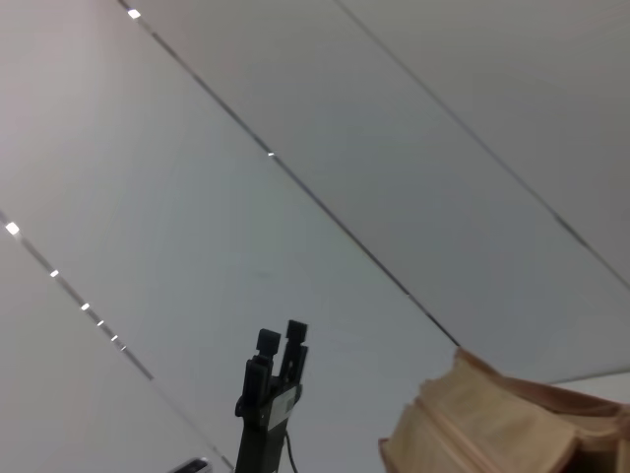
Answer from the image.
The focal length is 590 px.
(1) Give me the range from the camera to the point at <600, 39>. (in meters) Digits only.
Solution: 0.569
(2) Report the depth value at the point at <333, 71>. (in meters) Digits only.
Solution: 0.845
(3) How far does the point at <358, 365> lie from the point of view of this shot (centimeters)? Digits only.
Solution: 98.8
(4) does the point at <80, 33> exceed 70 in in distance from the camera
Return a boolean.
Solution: false
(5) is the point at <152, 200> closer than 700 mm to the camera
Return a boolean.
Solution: false
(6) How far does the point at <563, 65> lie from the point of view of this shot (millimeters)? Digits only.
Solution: 610
